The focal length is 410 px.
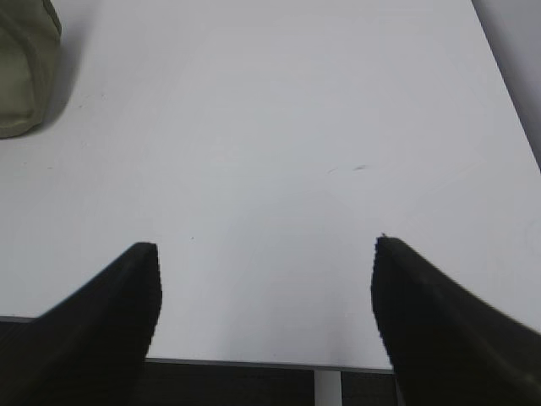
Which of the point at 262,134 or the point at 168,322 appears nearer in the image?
the point at 168,322

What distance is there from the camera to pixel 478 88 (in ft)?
1.376

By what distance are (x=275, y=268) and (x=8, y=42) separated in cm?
28.5

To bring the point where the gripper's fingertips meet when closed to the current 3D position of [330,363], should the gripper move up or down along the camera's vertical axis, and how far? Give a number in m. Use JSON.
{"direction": "down", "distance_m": 0.088}

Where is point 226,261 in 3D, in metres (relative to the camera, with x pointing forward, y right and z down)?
(0.311, -0.034, 0.056)

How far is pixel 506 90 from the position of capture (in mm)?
422

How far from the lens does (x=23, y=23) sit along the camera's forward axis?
36.0 centimetres

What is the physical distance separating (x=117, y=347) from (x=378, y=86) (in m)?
0.383

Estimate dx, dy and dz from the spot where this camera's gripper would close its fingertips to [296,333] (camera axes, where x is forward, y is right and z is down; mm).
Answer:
(161, 17, 73)

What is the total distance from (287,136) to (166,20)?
22.5cm

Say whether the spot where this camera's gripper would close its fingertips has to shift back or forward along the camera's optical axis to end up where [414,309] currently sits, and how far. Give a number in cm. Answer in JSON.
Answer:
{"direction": "back", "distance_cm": 2.8}

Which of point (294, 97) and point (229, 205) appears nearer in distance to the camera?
point (229, 205)

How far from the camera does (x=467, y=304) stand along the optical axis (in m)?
0.084

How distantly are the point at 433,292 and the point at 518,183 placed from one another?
317mm

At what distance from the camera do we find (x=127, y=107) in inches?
15.96

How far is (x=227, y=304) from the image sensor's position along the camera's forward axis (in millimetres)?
294

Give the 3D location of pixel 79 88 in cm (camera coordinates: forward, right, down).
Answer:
(42.1, -19.5, -10.0)

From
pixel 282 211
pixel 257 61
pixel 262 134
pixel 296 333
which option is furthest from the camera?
pixel 257 61

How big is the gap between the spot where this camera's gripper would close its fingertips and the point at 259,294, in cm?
18.3

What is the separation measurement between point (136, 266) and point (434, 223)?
279 millimetres

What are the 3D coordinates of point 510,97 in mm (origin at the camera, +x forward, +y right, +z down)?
(434, 247, -93)

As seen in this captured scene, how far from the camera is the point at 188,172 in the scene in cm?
35.9

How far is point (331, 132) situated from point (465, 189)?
4.88 inches

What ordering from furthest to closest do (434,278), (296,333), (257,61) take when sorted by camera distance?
(257,61)
(296,333)
(434,278)

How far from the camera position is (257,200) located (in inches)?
13.48

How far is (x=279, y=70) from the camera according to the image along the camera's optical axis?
0.436 m

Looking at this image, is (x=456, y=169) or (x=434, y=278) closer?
(x=434, y=278)
